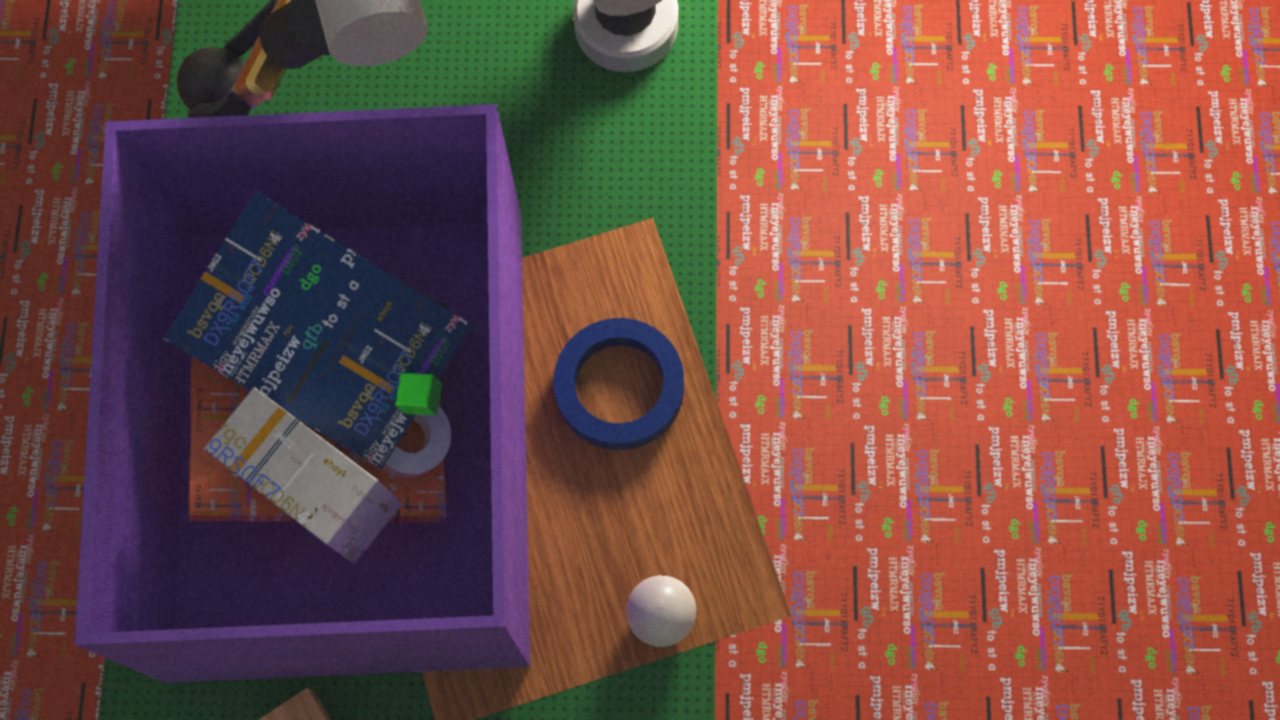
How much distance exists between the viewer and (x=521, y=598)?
1.339 m

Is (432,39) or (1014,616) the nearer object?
(432,39)

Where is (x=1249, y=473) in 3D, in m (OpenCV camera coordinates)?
(0.761, 0.142, 2.130)

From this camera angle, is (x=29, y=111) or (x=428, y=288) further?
(x=29, y=111)

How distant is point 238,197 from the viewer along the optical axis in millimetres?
1438

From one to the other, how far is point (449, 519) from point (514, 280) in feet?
0.684

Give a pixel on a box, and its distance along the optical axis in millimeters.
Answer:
(304, 475), 1244 millimeters

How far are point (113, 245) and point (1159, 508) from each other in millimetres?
1360

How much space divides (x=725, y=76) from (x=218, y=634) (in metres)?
1.324

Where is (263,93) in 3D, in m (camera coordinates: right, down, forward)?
(-0.293, -0.207, 1.326)

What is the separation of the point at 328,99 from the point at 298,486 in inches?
17.94

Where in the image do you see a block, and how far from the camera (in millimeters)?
(418,394), 1297 millimeters

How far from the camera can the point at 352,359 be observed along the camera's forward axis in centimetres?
132.1

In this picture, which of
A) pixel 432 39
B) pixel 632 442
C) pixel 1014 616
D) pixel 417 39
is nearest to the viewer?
pixel 417 39

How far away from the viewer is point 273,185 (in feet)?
4.649

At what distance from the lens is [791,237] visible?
2.237m

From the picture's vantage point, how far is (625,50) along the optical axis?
1.525 meters

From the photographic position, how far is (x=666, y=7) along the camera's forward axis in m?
1.537

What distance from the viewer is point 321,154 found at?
1.363m
